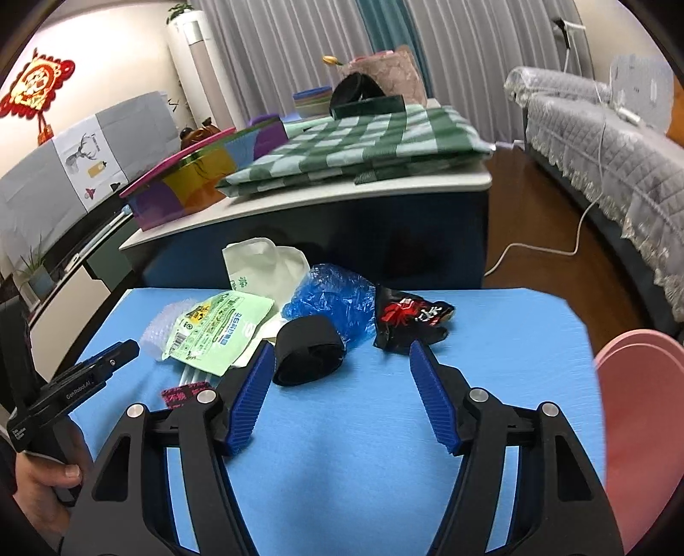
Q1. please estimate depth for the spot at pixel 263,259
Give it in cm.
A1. The depth is 24.5 cm.

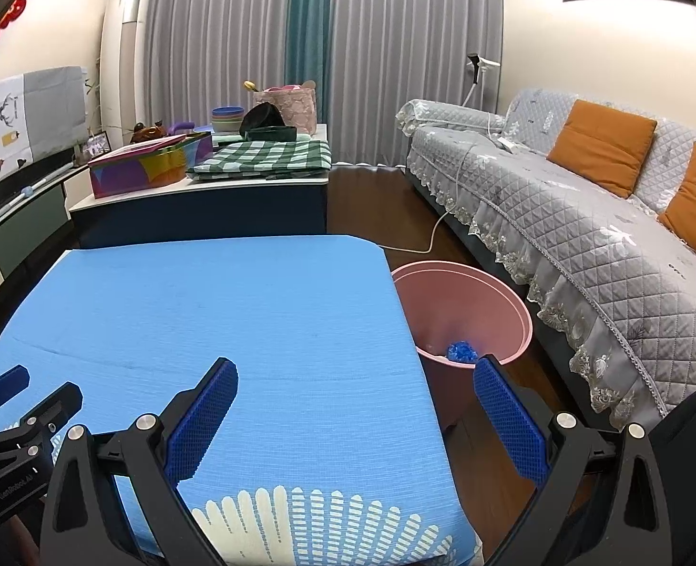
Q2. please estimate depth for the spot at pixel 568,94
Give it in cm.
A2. The depth is 99.4 cm.

